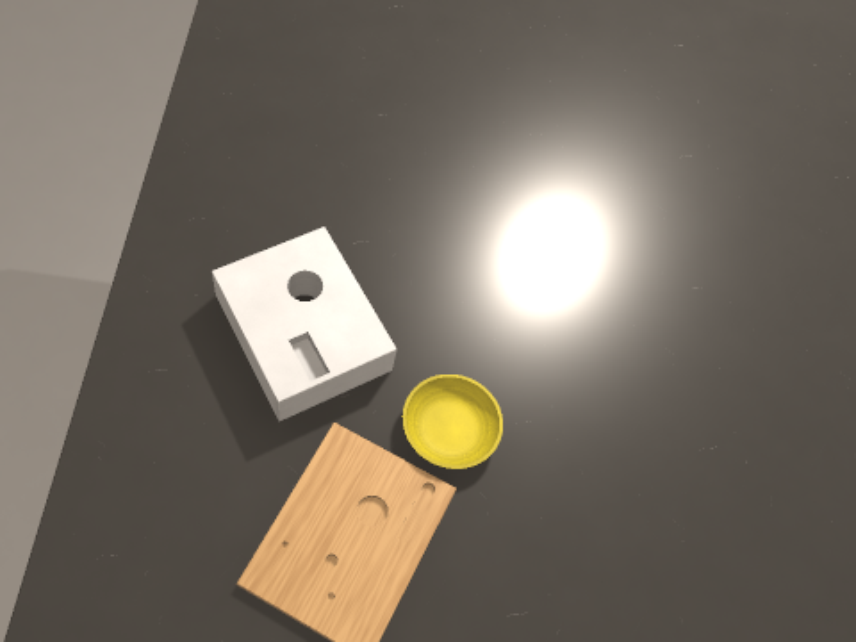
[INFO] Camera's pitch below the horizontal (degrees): 61
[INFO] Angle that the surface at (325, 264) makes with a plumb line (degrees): 89
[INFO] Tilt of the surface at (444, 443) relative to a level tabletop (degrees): 2
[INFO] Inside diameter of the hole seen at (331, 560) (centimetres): 1.0
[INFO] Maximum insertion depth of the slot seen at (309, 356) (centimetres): 1.3
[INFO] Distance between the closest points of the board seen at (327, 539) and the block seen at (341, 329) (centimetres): 2.4
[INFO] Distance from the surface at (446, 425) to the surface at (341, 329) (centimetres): 12.7
